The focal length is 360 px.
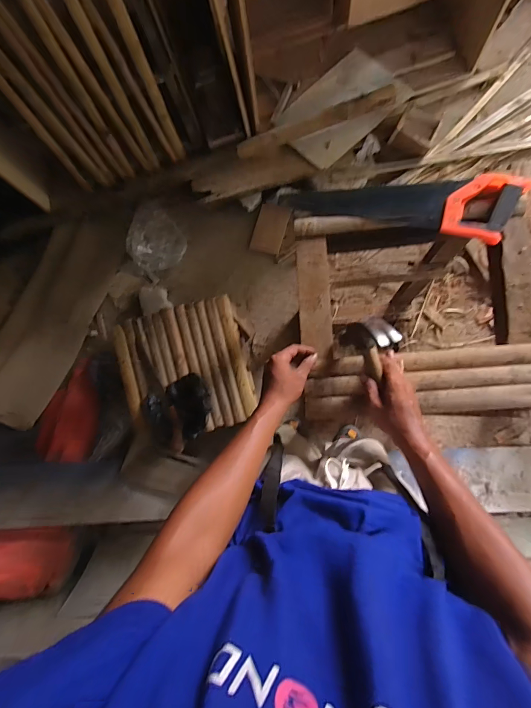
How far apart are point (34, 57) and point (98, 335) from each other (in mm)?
899

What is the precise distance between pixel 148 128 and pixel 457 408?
136.7 centimetres

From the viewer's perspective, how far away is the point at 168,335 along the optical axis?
1078 mm

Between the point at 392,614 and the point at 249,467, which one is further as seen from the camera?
the point at 249,467

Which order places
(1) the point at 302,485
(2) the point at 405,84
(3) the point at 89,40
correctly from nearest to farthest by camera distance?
(1) the point at 302,485 → (3) the point at 89,40 → (2) the point at 405,84

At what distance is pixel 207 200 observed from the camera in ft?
4.770

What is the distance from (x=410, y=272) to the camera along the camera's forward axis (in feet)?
3.321

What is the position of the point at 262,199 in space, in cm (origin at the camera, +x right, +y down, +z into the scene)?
(-1.3, -62.6, 145.6)

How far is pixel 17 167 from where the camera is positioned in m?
1.388

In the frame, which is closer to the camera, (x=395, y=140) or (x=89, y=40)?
(x=89, y=40)

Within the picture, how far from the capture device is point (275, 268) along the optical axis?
1.496 meters

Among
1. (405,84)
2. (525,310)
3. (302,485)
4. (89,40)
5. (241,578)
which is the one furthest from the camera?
(405,84)

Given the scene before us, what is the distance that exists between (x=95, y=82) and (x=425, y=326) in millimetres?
1383

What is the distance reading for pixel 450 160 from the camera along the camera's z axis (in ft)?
4.715

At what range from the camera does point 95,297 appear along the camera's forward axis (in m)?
1.520

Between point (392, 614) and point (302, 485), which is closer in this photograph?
point (392, 614)

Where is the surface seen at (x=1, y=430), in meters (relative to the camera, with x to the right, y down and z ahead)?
(-1.034, 0.301, 1.405)

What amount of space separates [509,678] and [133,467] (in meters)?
1.355

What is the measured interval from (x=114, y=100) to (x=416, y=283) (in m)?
1.170

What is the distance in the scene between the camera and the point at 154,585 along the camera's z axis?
31.8 centimetres

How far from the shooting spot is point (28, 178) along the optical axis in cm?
142.3

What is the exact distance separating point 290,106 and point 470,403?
139.7 cm

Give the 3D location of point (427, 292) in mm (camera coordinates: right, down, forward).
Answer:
(623, -236, 1379)
